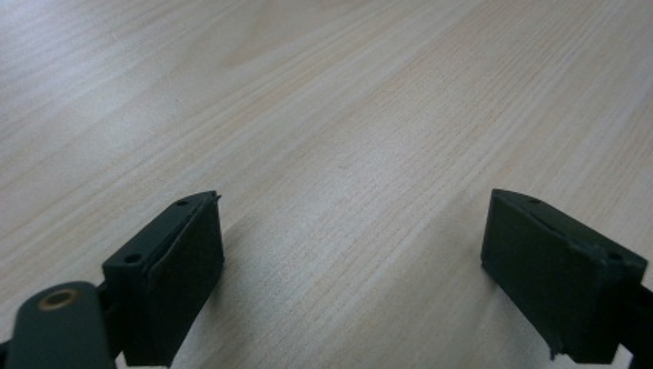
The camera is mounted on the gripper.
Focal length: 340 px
Operator: How far is it from point (270, 186) over to point (257, 254)?
[A] 2.4 cm [B] 3.8 cm
Robot: A
Operator: Please give distance of point (435, 257) from point (559, 122).
[A] 5.0 cm [B] 13.2 cm [C] 8.1 cm
Robot: C
Operator: Does point (168, 131) or point (50, 280) sit farther from the camera?
[A] point (50, 280) [B] point (168, 131)
Robot: B
Operator: Estimate depth: point (435, 257).
[A] 20.1 cm [B] 10.6 cm [C] 38.3 cm
Robot: B
Operator: Depth comparison between point (442, 77) and point (257, 254): which is farther?
[A] point (442, 77) [B] point (257, 254)
Robot: A
